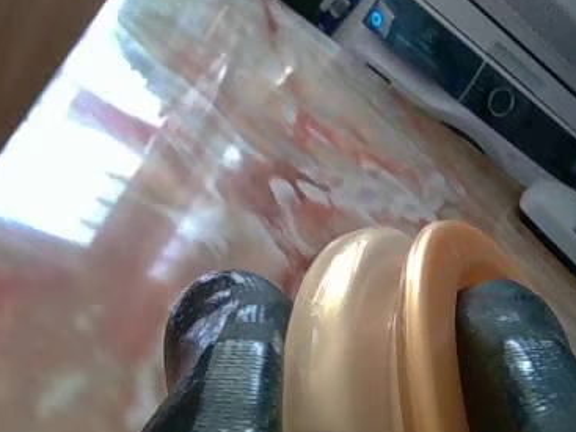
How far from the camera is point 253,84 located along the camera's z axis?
49.5 centimetres

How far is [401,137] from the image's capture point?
0.680m

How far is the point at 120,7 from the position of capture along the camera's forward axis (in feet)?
1.428

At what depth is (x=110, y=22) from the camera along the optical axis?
405 millimetres

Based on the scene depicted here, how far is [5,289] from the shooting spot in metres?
0.195

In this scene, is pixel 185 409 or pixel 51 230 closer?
pixel 185 409

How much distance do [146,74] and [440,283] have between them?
327mm

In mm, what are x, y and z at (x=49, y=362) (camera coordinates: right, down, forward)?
(-68, 42, 185)

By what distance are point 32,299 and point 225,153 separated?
18.6 cm

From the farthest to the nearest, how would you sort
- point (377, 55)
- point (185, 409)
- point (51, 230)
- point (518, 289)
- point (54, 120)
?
point (377, 55) → point (54, 120) → point (51, 230) → point (518, 289) → point (185, 409)

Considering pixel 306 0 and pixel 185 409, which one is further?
pixel 306 0

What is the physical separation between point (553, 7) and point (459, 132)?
230mm

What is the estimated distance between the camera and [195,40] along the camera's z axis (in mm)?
482

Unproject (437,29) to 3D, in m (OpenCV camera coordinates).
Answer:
(0.233, -0.286, 1.008)

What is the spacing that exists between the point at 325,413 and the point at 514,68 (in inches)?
42.05

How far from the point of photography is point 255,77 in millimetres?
505

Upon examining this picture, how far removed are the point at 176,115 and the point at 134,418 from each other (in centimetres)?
21.2

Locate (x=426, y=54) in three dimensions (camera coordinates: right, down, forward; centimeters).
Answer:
(21.9, -25.1, 102.0)

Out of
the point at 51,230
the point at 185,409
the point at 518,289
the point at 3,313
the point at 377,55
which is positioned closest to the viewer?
the point at 185,409

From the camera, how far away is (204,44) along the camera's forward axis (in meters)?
0.492

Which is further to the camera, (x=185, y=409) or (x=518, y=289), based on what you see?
(x=518, y=289)

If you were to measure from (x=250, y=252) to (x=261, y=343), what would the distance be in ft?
0.762

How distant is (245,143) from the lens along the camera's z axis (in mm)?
399
